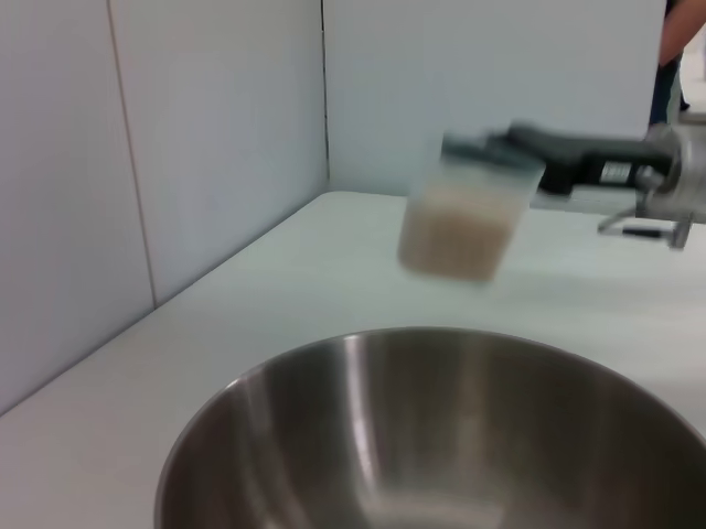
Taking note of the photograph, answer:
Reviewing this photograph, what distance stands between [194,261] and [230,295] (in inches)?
2.09

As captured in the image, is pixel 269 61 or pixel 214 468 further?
pixel 269 61

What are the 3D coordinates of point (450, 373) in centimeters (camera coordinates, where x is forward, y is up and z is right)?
(34.9, -5.5, 5.4)

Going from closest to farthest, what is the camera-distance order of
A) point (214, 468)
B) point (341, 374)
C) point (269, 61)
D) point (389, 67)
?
point (214, 468) → point (341, 374) → point (269, 61) → point (389, 67)

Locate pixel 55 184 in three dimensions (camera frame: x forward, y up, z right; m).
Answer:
(0.456, 0.056, -0.195)

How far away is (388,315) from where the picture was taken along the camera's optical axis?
0.56 m

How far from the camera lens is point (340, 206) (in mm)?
815

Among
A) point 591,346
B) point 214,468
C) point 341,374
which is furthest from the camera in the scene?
point 591,346

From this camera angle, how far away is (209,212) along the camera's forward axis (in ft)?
2.07

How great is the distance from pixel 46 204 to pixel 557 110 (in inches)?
21.12

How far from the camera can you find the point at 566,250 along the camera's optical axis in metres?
0.67

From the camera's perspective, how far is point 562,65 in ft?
2.37

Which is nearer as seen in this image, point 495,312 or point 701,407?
point 701,407

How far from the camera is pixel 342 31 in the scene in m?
0.80

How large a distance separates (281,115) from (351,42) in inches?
5.51

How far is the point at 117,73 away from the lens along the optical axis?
19.48 inches

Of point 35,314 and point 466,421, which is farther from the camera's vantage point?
point 35,314

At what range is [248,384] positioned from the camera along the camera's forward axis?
12.18 inches

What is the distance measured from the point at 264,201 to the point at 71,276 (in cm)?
27.9

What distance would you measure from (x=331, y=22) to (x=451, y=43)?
146 millimetres

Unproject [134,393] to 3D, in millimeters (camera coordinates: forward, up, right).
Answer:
(463, -87, -145)

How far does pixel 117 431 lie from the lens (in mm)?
428

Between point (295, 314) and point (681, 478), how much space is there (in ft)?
1.13
